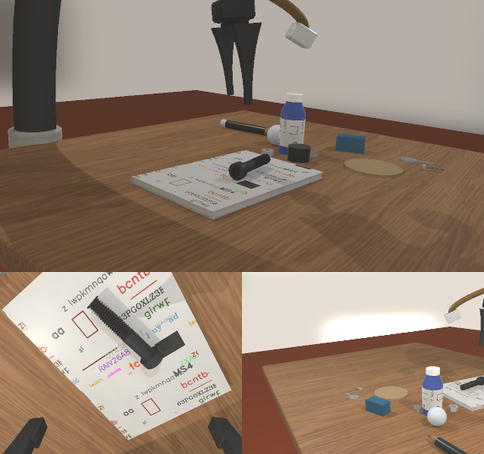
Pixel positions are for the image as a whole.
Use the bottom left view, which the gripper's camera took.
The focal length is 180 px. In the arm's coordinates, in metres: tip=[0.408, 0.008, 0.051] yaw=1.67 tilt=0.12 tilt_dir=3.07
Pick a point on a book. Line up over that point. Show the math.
Book: at (108, 357)
Where the gripper would land: (123, 350)
Offset right in the picture ≈ -0.018 m
Offset up in the picture ≈ -0.007 m
Picture right, in the arm's axes = (cos(yaw), sin(yaw)) = (cos(1.67), sin(1.67)) = (-0.099, 0.995)
Picture up, in the arm's axes = (-sin(yaw), cos(yaw)) = (-0.995, -0.099)
Move = offset right * picture right + offset up * picture up = -0.018 * (-0.099, 0.995) + (-0.007) * (-0.995, -0.099) = (0.009, -0.017) m
Target = tip + move = (0.408, 0.008) + (0.009, -0.017) = (0.417, -0.009) m
Distance to move = sqrt(0.009^2 + (-0.017)^2) = 0.019 m
Already lined up (within 0.02 m)? 0.019 < 0.02, so yes
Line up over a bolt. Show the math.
Bolt: at (127, 335)
Where the gripper would land: (123, 350)
Offset right in the picture ≈ 0.004 m
Offset up in the picture ≈ 0.025 m
Picture right, in the arm's axes = (cos(yaw), sin(yaw)) = (cos(1.67), sin(1.67)) = (-0.099, 0.995)
Picture up, in the arm's axes = (-sin(yaw), cos(yaw)) = (-0.995, -0.099)
Move = offset right * picture right + offset up * picture up = 0.004 * (-0.099, 0.995) + 0.025 * (-0.995, -0.099) = (-0.025, 0.002) m
Target = tip + move = (0.408, 0.008) + (-0.025, 0.002) = (0.383, 0.010) m
Distance to move = sqrt((-0.025)^2 + 0.002^2) = 0.025 m
Already lined up (within 0.02 m)? 0.025 >= 0.02, so no
